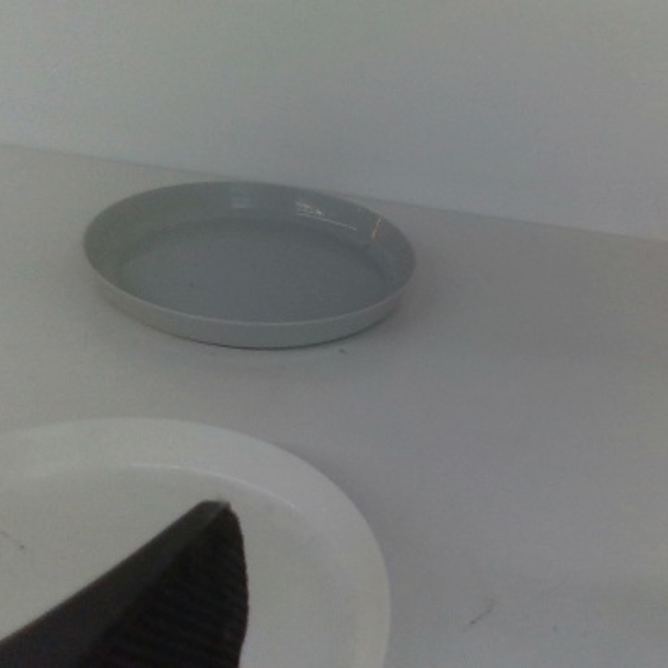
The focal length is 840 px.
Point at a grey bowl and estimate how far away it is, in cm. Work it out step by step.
Position in the image: (251, 266)
Edge pixels: (85, 250), (408, 279)
Apparent size = √((408 - 85)² + (279 - 250)²) = 324 px
Real size ≈ 18.2 cm
Distance from the camera = focal length · real size / apparent size = 840 · 18.2 / 324 = 47.2 cm
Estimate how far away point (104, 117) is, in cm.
60.7
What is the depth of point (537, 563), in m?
0.340
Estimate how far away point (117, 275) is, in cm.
47.6
